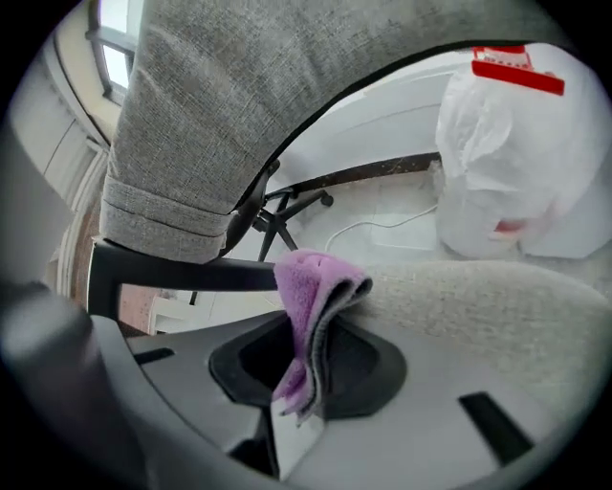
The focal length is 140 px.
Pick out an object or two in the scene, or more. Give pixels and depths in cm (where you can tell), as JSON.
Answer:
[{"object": "seat fabric", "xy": [497, 306]}, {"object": "white bag", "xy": [516, 162]}, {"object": "backrest", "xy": [238, 97]}, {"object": "folded cloth", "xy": [312, 302], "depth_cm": 9.2}]

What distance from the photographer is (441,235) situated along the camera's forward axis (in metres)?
0.408

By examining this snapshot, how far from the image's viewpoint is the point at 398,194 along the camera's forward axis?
57.7cm

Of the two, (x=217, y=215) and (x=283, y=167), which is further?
(x=283, y=167)

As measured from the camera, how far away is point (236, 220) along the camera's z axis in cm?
46.3

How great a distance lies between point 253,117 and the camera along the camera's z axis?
68 mm

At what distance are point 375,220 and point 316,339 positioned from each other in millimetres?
622

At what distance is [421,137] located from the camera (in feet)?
1.295

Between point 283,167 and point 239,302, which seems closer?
point 283,167

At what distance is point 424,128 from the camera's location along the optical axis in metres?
0.361

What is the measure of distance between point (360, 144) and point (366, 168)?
150mm

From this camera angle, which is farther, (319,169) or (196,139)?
(319,169)

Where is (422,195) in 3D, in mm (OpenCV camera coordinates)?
(472, -192, 503)

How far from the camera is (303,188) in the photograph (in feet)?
3.321

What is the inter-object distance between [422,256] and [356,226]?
12.48 inches

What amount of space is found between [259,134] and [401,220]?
0.615 meters

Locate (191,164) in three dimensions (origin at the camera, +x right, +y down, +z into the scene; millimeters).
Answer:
(-81, -53, 75)

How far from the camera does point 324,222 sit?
2.658ft
